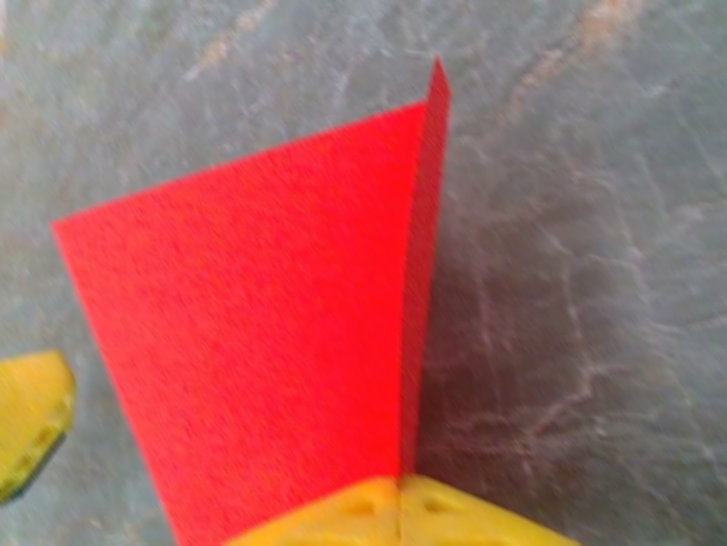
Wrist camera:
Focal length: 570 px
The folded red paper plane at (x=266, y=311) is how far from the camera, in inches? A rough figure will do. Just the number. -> 5
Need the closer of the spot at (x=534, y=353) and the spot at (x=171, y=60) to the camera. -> spot at (x=534, y=353)
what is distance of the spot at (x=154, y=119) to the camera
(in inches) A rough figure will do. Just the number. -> 11
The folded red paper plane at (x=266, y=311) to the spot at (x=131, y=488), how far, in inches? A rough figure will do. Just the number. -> 7
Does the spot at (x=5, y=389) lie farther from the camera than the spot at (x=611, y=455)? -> Yep.
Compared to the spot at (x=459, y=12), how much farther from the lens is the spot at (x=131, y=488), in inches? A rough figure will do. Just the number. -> 5
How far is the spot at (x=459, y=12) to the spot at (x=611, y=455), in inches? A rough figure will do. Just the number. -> 4
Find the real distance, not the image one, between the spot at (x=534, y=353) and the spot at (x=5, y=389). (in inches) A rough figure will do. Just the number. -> 8
